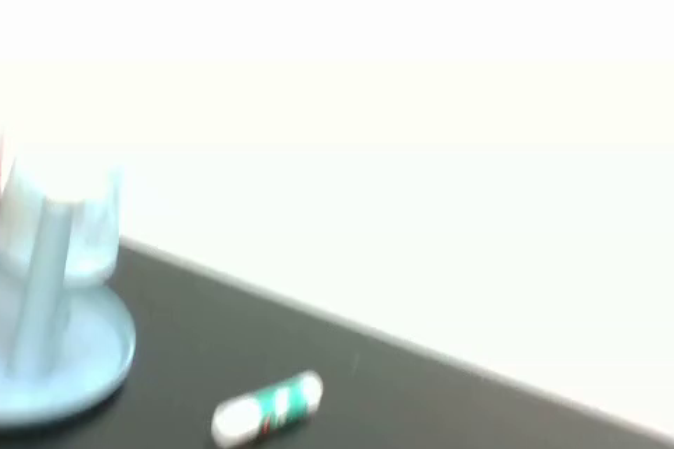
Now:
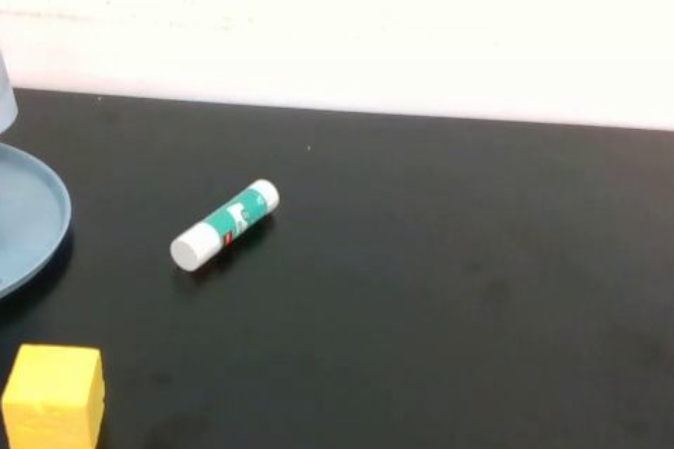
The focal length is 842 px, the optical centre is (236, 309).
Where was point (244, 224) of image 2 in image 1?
[283, 416]
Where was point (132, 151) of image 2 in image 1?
[198, 318]
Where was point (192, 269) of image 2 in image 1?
[225, 447]
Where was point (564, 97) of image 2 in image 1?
[596, 383]
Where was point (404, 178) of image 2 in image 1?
[436, 414]
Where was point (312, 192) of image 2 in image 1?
[350, 402]
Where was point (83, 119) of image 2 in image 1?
[163, 277]
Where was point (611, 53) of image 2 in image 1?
[647, 358]
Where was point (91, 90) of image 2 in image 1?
[176, 253]
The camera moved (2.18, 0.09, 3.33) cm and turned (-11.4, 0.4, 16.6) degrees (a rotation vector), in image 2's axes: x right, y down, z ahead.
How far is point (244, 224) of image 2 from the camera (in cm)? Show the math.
Same point in image 1: (283, 416)
Lens distortion: small
With the camera's turn undone = (283, 416) rotated by (11.4, -0.4, -16.6) degrees = (281, 233)
Parallax in x = 281 - 244 = 37 px
Pixels from centre = 281 - 236 = 45 px
Depth = (focal length · move right - pixels from centre · move ahead) / parallax = (842 · 2.18 - 45 · 3.33) / 37 = (1835.56 - 149.85) / 37 = 1685.71 / 37 = 45.6 cm
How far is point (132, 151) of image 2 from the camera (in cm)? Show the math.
Same point in image 1: (198, 318)
Lens distortion: small
With the camera's turn undone = (198, 318) rotated by (11.4, -0.4, -16.6) degrees = (171, 163)
Parallax in x = 171 - 132 = 39 px
Pixels from centre = 171 - 236 = -65 px
Depth = (focal length · move right - pixels from centre · move ahead) / parallax = (842 · 2.18 - (-65) · 3.33) / 39 = (1835.56 - (-216.45)) / 39 = 2052.01 / 39 = 52.6 cm
